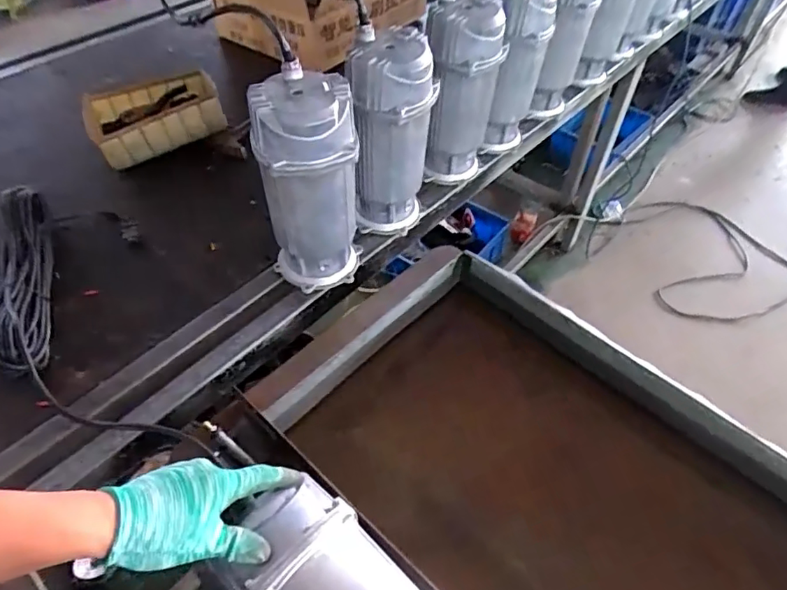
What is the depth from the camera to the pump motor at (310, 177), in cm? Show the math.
Edges: (293, 59), (328, 287)
Real size parallel to the image plane ~ 31.7 cm
Size in pixels = sqrt((328 - 293)**2 + (287 - 59)**2) = 231 px
Focal length ~ 530 px
Distance = focal length * real size / size in pixels = 530 * 31.7 / 231 = 72.7 cm
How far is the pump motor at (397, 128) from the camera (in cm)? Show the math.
Edges: (389, 27), (405, 228)
Real size parallel to the image plane ~ 30.8 cm
Size in pixels = sqrt((405 - 389)**2 + (228 - 27)**2) = 202 px
Distance = focal length * real size / size in pixels = 530 * 30.8 / 202 = 80.8 cm
